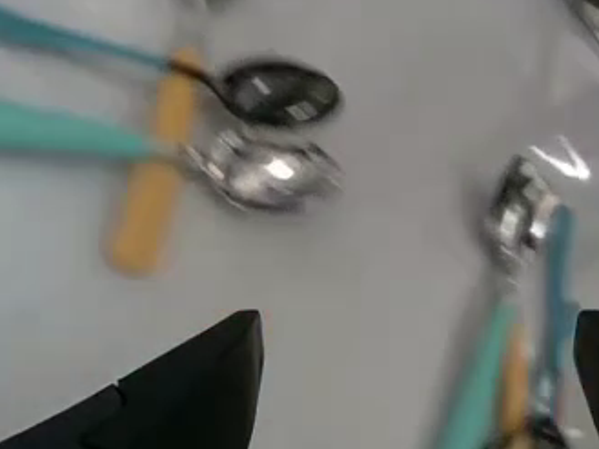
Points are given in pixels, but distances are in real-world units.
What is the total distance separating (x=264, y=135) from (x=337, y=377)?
0.390 feet

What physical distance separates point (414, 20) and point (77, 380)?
0.275 metres

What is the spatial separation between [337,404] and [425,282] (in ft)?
0.279

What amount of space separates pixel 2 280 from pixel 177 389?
0.174 m

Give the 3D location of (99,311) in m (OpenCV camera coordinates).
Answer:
(-0.077, 0.034, 0.237)

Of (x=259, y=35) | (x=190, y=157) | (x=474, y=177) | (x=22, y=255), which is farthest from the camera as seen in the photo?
(x=474, y=177)

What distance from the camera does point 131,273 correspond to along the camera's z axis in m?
0.246

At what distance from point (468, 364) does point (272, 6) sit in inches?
8.70

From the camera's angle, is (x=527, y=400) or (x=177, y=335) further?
(x=527, y=400)

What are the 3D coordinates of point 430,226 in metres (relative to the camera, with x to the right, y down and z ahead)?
(0.075, 0.001, 0.331)

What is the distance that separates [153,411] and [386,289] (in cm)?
24.5

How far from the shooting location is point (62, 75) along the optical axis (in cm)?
25.1

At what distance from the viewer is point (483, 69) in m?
0.385

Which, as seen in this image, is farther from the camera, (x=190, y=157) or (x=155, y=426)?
(x=190, y=157)

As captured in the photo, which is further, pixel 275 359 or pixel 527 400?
pixel 527 400

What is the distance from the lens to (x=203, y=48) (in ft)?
0.935

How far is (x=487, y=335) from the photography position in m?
0.329

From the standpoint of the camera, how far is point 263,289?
0.892ft

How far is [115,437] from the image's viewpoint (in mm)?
64

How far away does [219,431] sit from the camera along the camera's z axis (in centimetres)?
8.5

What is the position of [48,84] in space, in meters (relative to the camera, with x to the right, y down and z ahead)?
(-0.099, -0.056, 0.247)

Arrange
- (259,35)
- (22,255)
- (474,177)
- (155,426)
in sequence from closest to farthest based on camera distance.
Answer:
(155,426)
(22,255)
(259,35)
(474,177)

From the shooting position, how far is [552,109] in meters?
0.416
